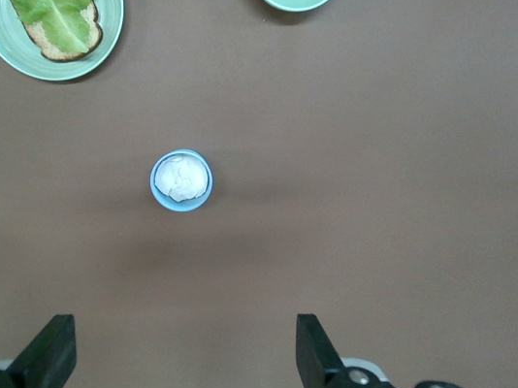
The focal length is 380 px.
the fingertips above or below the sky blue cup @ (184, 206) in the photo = below
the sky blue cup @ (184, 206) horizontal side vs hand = left
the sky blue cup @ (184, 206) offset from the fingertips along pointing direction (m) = 0.338
